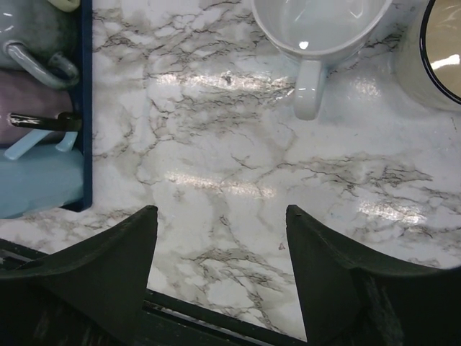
What's the fingertip-to-target distance if the target is the upright white mug at [317, 29]?
a. 5.3 inches b. 7.8 inches c. 3.6 inches
Answer:
b. 7.8 inches
